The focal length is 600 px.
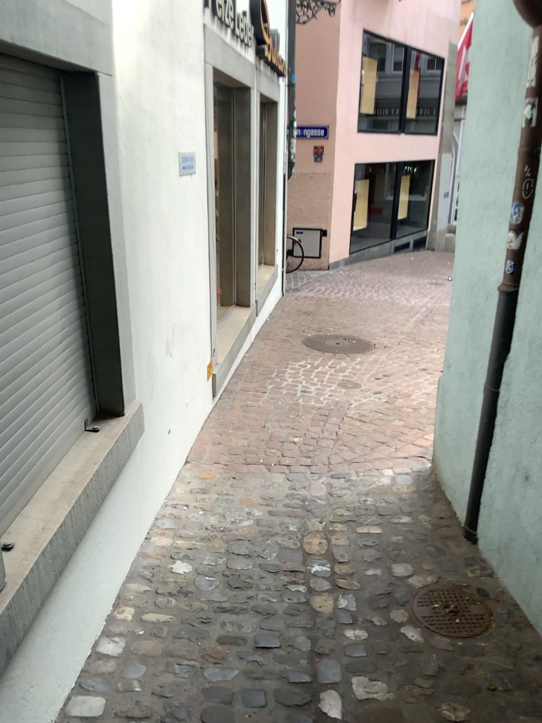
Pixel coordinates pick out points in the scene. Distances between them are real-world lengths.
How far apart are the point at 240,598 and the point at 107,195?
1.52 m

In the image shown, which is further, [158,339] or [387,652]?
[158,339]

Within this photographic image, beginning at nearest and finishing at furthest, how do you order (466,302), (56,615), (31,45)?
(31,45) < (56,615) < (466,302)

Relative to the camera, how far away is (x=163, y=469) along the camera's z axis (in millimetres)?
2834

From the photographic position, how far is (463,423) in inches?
111

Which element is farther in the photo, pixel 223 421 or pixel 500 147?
pixel 223 421

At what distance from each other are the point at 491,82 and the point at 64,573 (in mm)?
2224

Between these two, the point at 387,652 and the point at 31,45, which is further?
the point at 387,652

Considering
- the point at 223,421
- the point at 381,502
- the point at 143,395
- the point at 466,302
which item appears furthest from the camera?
the point at 223,421

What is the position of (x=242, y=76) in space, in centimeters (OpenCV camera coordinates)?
(-20, -205, 444)

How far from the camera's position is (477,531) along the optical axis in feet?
8.38

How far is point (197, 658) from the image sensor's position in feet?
6.37

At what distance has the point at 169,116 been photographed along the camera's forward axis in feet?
8.46

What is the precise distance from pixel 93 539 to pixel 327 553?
1042 millimetres

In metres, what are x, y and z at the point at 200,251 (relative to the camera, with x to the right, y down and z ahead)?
(-0.41, -0.60, 3.53)

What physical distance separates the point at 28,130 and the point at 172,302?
132cm

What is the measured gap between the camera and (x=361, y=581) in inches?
92.7

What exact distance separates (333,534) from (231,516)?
0.47 m

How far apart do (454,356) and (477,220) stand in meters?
0.73

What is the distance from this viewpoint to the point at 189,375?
3342 mm

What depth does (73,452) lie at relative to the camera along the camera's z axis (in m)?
1.94

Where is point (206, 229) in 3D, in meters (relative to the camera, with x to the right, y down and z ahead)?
(-0.39, -0.76, 3.65)

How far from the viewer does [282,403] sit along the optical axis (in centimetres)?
422
